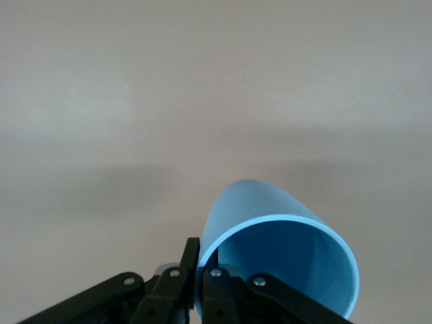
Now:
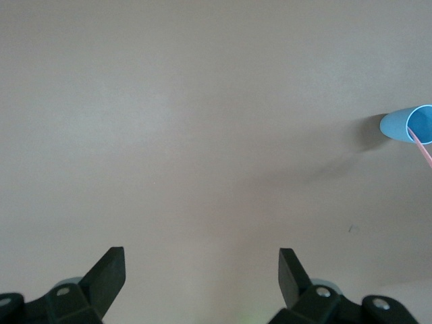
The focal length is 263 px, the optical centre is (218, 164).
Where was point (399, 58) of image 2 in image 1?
[403, 114]
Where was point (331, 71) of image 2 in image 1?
[309, 115]
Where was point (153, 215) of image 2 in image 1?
[10, 289]
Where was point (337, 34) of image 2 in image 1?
[325, 63]
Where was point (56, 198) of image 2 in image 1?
out of view
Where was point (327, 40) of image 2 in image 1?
[311, 69]
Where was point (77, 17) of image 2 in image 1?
out of view
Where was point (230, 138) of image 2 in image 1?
[146, 191]
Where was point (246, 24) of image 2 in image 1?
[192, 22]
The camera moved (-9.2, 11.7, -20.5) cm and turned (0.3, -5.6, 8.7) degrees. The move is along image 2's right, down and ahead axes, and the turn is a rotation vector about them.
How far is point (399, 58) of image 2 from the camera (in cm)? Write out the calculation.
Same point in image 1: (403, 114)
Lens distortion: small
Without the rotation = (403, 114) rotated by (-0.3, 5.6, -8.7) degrees = (433, 80)
Parallax in x = 433 - 399 = 34 px
Pixels from centre = 433 - 218 = 215 px
Depth = (focal length * move right - pixels from centre * move ahead) / parallax = (263 * (-9.2) - 215 * (-20.5)) / 34 = (-2419.6 - (-4407.5)) / 34 = 1987.9 / 34 = 58.5 cm
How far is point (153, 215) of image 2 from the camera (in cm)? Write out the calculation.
Same point in image 1: (10, 289)
Lens distortion: small
Without the rotation = (10, 289) rotated by (-0.3, 5.6, -8.7) degrees = (68, 309)
Parallax in y = 309 - 215 = 94 px
Pixels from centre = 309 - 164 = 145 px
Depth = (focal length * move down - pixels from centre * move ahead) / parallax = (263 * 11.7 - 145 * (-20.5)) / 94 = (3077.1 - (-2972.5)) / 94 = 6049.6 / 94 = 64.4 cm
